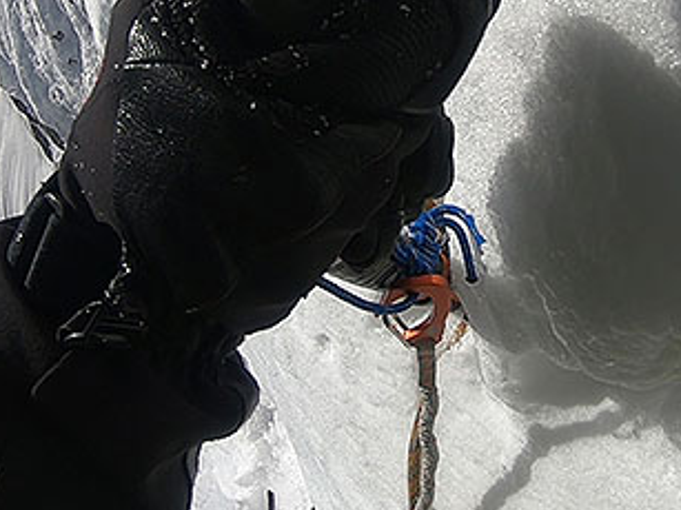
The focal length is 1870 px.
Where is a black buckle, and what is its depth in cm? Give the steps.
Location: (107, 320)
Edge pixels: (67, 347), (136, 298)
Size in pixels = sqrt((136 - 67)^2 + (347 - 298)^2) = 85 px
Actual size: about 3.1 cm
Distance = focal length * actual size / size in pixels = 1870 * 3.1 / 85 = 68.2 cm
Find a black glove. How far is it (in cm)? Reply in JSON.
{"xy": [276, 127], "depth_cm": 64.1}
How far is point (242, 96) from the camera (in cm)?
64.0
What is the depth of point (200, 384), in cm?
72.0
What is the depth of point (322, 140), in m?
0.646
